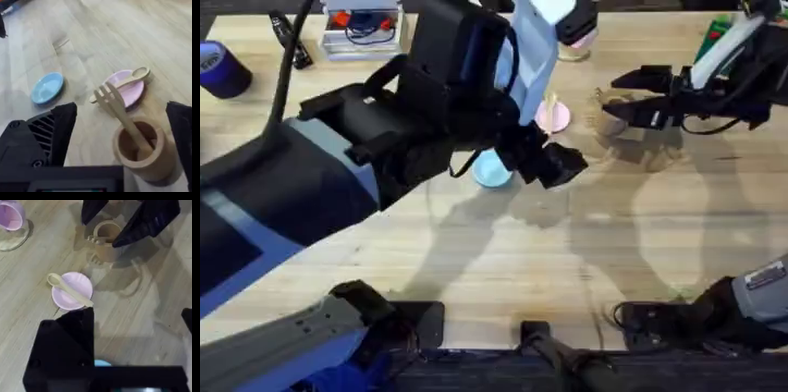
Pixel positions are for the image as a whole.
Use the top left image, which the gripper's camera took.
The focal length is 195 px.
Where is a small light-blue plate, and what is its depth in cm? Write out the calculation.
Pixel: (46, 87)
Endpoints: (33, 102), (62, 74)
Span in the image = √((62 - 33)² + (102 - 74)²) = 40 px
Actual span ≈ 7.9 cm
Distance = focal length × actual span / span in the image = 195 × 7.9 / 40 = 38.5 cm
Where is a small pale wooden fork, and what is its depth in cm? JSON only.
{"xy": [119, 113], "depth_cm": 21.6}
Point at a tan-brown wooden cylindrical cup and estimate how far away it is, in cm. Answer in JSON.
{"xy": [156, 164], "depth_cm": 19.3}
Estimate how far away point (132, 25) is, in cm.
42.7
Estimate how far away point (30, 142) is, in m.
0.125
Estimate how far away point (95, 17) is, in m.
0.515
